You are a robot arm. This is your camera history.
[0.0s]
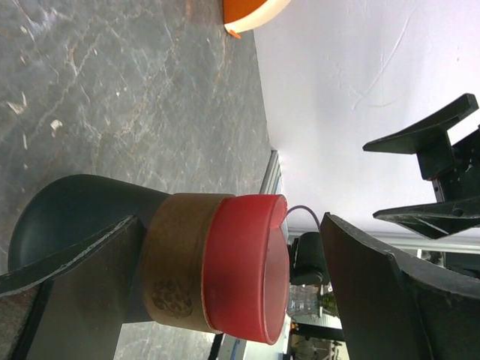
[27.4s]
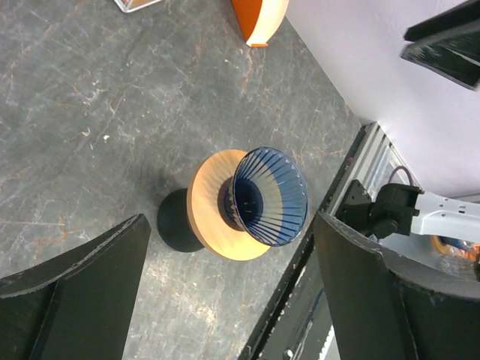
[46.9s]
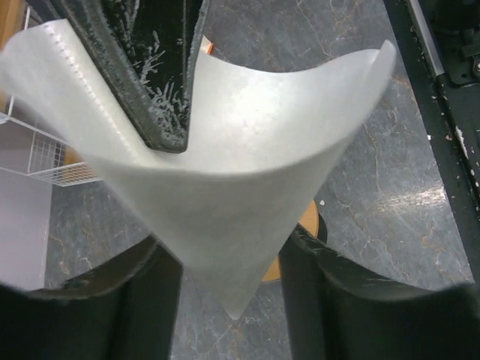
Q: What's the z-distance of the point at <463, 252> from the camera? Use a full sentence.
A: Along the camera's viewing axis, the point at <463, 252> is 38.0 cm out.
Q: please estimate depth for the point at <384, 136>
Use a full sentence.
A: Seen from the camera, the point at <384, 136> lies at a depth of 45.0 cm.
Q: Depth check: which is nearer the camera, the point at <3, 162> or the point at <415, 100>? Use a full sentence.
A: Comparing the point at <3, 162> with the point at <415, 100>, the nearer to the camera is the point at <415, 100>.
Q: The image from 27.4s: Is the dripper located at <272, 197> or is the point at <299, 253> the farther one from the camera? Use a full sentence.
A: Measured from the camera, the farther of the dripper located at <272, 197> and the point at <299, 253> is the point at <299, 253>.
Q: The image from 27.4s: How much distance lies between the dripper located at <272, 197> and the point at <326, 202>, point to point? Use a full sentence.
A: The Euclidean distance from the dripper located at <272, 197> to the point at <326, 202> measures 33.5 cm.
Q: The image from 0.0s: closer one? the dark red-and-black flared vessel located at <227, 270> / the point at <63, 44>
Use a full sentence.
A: Looking at the dark red-and-black flared vessel located at <227, 270> and the point at <63, 44>, what sits nearer the lens is the dark red-and-black flared vessel located at <227, 270>.
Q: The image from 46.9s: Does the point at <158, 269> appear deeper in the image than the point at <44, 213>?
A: no
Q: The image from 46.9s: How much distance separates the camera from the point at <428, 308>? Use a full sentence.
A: Along the camera's viewing axis, the point at <428, 308> is 4.0 cm out.
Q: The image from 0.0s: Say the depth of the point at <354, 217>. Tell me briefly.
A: The camera depth at the point at <354, 217> is 91.7 cm.
